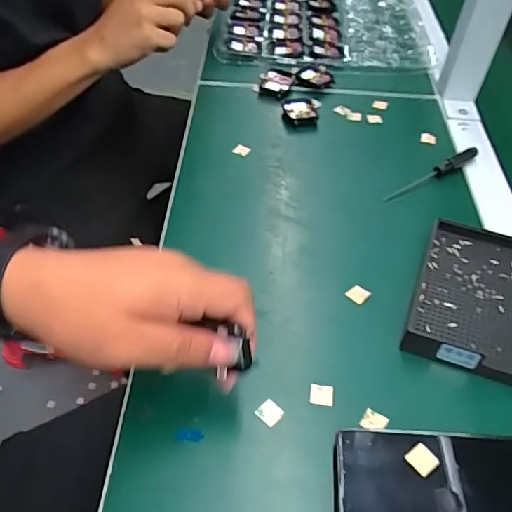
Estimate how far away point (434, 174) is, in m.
0.507
